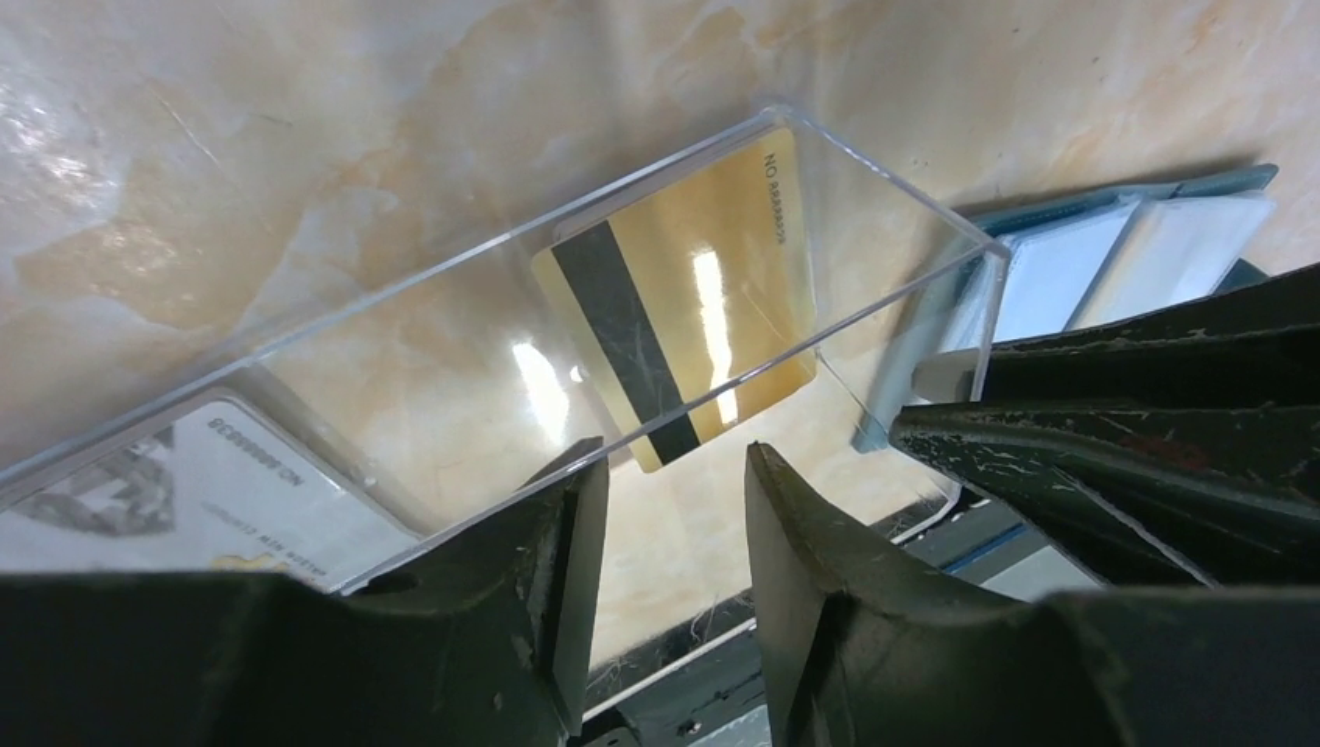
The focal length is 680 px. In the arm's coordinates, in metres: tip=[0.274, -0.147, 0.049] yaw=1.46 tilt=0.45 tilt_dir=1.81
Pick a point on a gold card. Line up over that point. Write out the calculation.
Gold card: pixel (676, 287)
Where the gripper would land: (624, 383)
Error right in the picture ≈ 0.014 m
Error up in the picture ≈ 0.025 m
Picture right, in the arm's axes = (cos(yaw), sin(yaw)) = (cos(1.46), sin(1.46)) = (0.111, 0.994)
Picture up, in the arm's axes = (-sin(yaw), cos(yaw)) = (-0.994, 0.111)
Move = error right × picture right + error up × picture up = 0.014 × (0.111, 0.994) + 0.025 × (-0.994, 0.111) = (-0.023, 0.017) m
New position = tip + move = (0.274, -0.147) + (-0.023, 0.017) = (0.251, -0.130) m
Length of the move = √((-0.023)² + 0.017²) = 0.029 m
Lined up before moving (within 0.02 m)? 0.029 ≥ 0.02, so no
